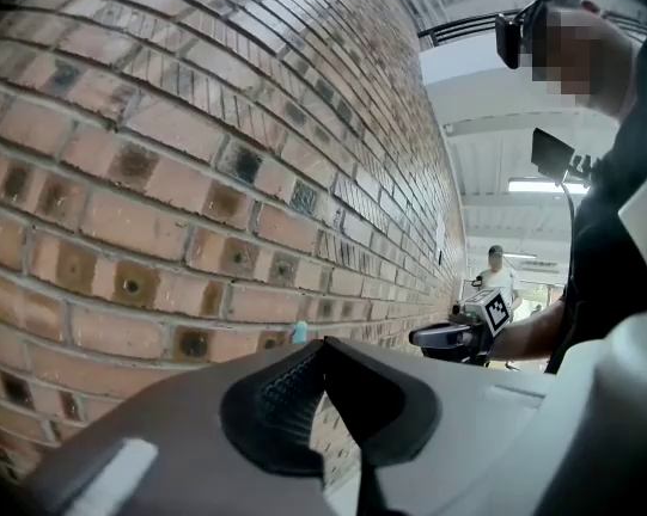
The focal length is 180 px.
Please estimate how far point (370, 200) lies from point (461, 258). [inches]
It's about 121.6 inches.
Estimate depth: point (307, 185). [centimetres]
About 28.7 centimetres.
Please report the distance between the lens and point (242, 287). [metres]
About 0.228 metres.
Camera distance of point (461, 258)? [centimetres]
Its depth is about 260.3 centimetres.
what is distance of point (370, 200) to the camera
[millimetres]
About 424 millimetres.
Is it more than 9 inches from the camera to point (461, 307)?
yes
